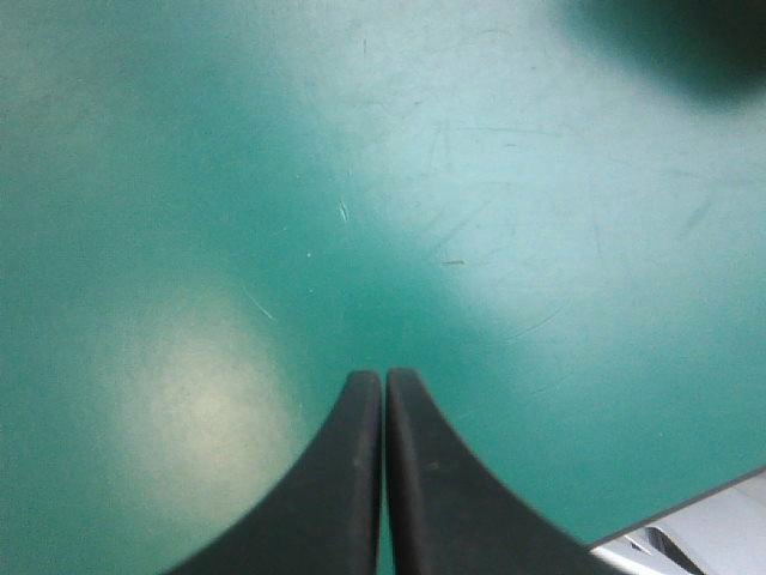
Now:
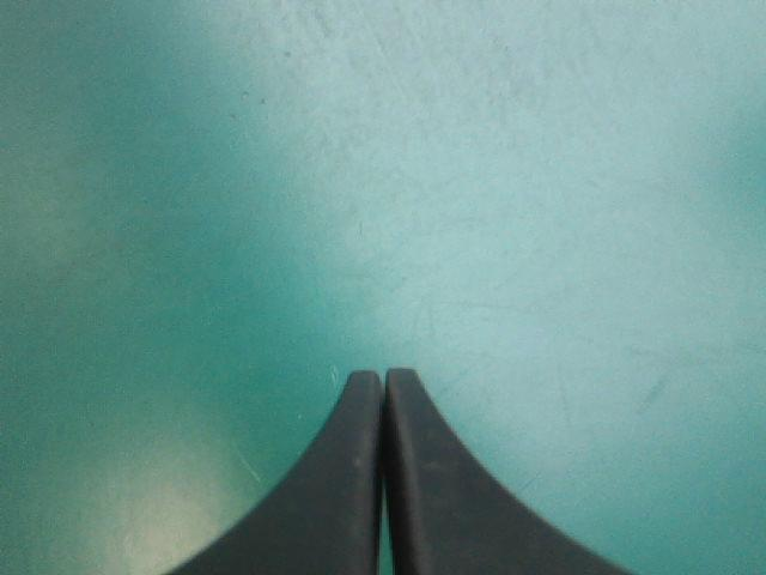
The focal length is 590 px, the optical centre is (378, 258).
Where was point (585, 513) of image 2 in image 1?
[613, 343]
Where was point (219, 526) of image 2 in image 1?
[233, 364]
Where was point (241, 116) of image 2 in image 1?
out of view
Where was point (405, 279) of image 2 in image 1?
[418, 104]
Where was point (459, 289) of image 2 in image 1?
[479, 112]
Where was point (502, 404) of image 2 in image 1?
[525, 235]
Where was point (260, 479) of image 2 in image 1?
[272, 317]
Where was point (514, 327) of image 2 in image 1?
[540, 152]
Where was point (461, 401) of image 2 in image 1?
[481, 234]
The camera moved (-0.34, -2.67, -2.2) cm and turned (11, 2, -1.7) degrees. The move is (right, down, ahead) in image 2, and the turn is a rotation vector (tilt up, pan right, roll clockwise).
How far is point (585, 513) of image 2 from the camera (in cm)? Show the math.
Match in image 1: (613, 343)
Lens distortion: small
Corrected for the turn = (613, 343) rotated by (-11, -2, 1.7) degrees = (596, 468)
Parallax in y = 468 - 513 = -45 px
Pixels from centre = 468 - 258 = 210 px
Depth = (focal length * move down - pixels from centre * move ahead) / parallax = (590 * (-2.67) - 210 * (-2.2)) / (-45) = (-1575.3 - (-462)) / (-45) = -1113.3 / (-45) = 24.7 cm
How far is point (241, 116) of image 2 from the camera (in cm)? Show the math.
Match in image 1: out of view, so can't triangulate
Depth ≈ 30.8 cm
